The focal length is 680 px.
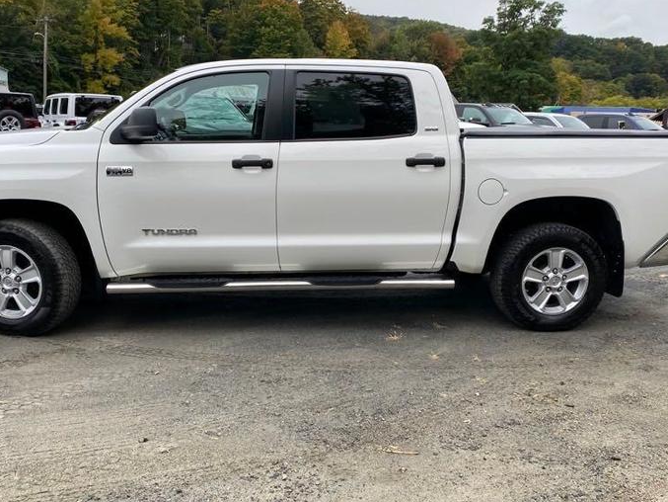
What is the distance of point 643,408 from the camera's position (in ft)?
12.9

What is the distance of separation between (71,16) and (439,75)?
64.3 meters

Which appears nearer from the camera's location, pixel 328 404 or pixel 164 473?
pixel 164 473

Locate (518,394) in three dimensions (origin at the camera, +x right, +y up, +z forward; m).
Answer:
(1.08, -0.84, 4.05)

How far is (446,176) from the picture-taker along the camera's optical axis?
482cm

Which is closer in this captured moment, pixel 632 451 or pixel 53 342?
pixel 632 451

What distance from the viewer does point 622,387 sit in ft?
13.8

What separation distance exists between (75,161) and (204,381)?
1.78m

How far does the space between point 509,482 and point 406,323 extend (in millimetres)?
2345

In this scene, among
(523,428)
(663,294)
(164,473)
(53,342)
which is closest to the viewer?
(164,473)

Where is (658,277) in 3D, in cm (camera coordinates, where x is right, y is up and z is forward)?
(343, -28, 737)

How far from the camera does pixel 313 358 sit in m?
4.52

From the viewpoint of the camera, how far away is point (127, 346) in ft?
15.2

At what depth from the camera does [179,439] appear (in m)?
3.34

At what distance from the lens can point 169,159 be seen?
15.0 feet

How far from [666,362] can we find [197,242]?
3.31m

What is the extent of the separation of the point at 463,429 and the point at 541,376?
102cm

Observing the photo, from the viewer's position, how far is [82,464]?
3.07 meters

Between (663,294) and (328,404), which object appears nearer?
(328,404)

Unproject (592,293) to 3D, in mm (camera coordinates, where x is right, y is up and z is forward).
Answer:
(1904, -316, 5112)

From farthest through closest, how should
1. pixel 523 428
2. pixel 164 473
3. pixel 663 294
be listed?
pixel 663 294
pixel 523 428
pixel 164 473

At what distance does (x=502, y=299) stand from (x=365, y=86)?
6.13 ft

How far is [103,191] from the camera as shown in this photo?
4.56 meters
